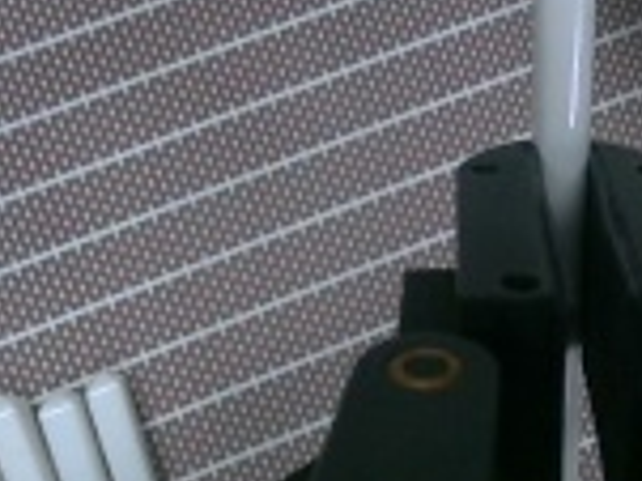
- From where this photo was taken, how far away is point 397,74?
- 186 mm
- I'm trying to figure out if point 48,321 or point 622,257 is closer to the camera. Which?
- point 622,257
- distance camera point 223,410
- 192 mm
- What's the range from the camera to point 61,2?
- 188 mm
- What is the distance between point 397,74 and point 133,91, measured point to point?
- 52 mm
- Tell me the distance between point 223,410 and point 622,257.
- 126 mm
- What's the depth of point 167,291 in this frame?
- 191 mm
